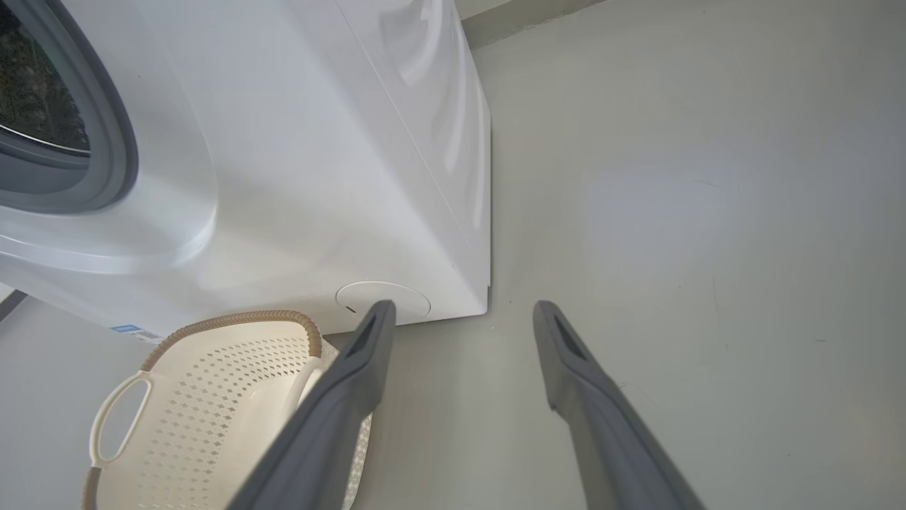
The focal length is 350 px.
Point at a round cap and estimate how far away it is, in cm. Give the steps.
Position in the image: (407, 301)
Endpoints: (335, 298), (431, 306)
Span in pixels = sqrt((431 - 335)**2 + (306 - 298)**2) = 96 px
Physical span ~ 10.9 cm
Distance = focal length * physical span / span in pixels = 350 * 10.9 / 96 = 39.7 cm
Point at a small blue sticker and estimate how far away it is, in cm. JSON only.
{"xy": [126, 329], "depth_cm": 50.2}
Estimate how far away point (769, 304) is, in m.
0.321
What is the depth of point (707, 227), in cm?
38.1
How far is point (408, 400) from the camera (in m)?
0.413
